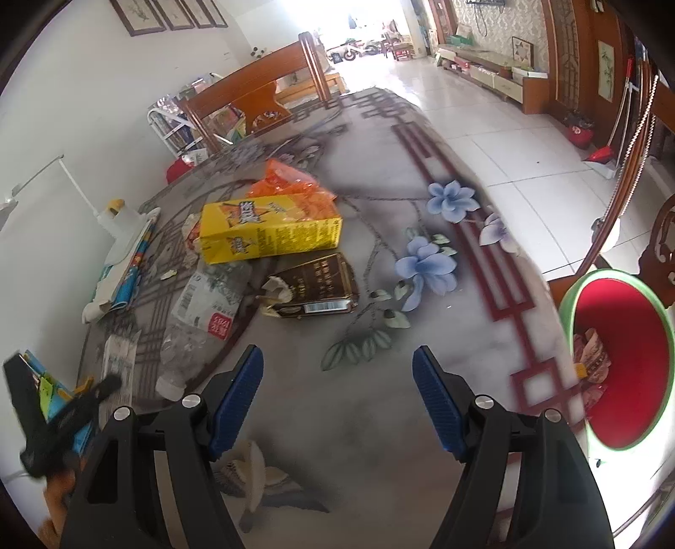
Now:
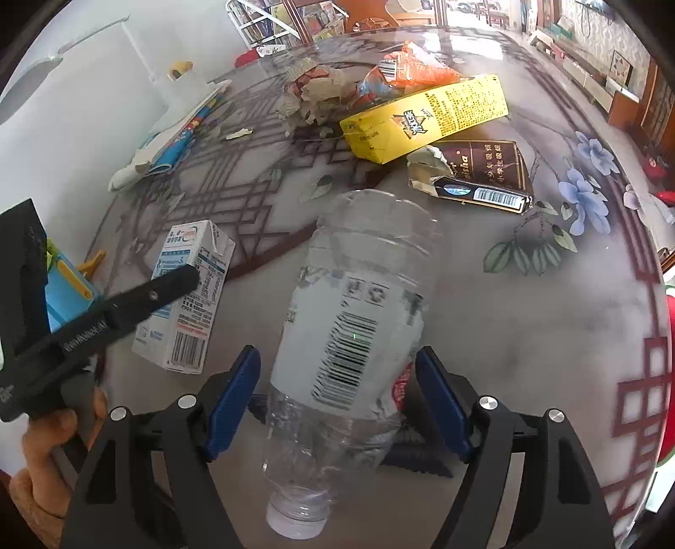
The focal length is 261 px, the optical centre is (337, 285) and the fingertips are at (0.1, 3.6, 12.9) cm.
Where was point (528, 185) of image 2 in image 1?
[353, 285]
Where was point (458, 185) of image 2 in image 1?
[290, 306]
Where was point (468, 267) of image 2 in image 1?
[309, 369]
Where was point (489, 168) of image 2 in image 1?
[319, 282]
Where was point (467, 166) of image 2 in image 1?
[303, 286]
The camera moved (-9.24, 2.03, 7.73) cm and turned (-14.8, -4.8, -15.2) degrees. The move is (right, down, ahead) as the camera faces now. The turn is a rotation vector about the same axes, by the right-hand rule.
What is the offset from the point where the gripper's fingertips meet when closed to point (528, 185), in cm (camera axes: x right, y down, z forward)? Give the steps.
Match in image 1: (353, 285)
Lens distortion: too large to triangulate
Estimated depth ≈ 13.1 cm
Right of the camera ≈ 12.9 cm
Down from the camera ≈ -6.7 cm
Offset = (right, down, depth) - fingertips = (12.9, -6.7, 13.1) - (0.1, 3.6, 12.9) = (12.8, -10.3, 0.2) cm
Would closing now pinch that exact spot? no
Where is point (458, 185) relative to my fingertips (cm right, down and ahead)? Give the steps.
Match in image 1: (290, 306)
Lens distortion: too large to triangulate
Estimated depth ≈ 14.2 cm
Right of the camera ≈ 7.6 cm
Down from the camera ≈ -6.2 cm
Offset = (right, down, depth) - fingertips = (7.6, -6.2, 14.2) - (0.1, 3.6, 12.9) = (7.5, -9.8, 1.3) cm
Would closing now pinch that exact spot? no
